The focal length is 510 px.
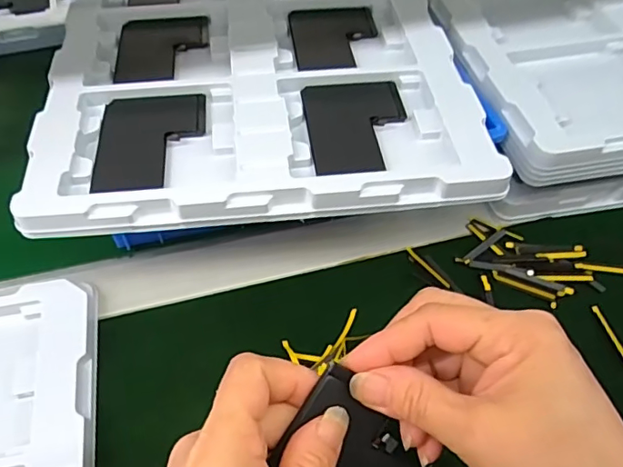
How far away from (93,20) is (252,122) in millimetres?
177

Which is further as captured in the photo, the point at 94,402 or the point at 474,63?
the point at 474,63

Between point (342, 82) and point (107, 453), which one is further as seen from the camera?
point (342, 82)

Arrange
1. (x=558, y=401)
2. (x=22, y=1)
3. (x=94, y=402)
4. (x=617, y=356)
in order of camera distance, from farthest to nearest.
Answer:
1. (x=22, y=1)
2. (x=617, y=356)
3. (x=94, y=402)
4. (x=558, y=401)

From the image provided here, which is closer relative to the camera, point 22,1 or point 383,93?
point 383,93

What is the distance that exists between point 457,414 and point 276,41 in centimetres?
29.1

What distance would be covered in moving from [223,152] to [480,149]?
0.154m

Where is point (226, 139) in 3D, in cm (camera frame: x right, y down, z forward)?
(-5.2, -5.8, 31.6)

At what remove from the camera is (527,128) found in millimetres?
344

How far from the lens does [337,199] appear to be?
291mm

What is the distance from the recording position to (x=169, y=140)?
323mm

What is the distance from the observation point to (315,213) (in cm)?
29.7

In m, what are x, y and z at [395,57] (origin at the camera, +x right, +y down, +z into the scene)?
(0.060, -0.127, 0.378)

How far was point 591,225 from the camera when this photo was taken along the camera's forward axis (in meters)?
0.375

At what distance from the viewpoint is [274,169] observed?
298 millimetres

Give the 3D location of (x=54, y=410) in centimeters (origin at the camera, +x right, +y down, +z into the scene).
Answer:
(-14.0, 9.6, 27.1)

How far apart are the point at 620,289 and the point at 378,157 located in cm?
18.1

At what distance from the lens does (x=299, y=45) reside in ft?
1.271

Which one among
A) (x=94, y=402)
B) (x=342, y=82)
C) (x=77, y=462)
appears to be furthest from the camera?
(x=342, y=82)

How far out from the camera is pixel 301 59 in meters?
0.377

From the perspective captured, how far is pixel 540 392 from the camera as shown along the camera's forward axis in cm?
18.5

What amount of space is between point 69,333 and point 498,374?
239 mm
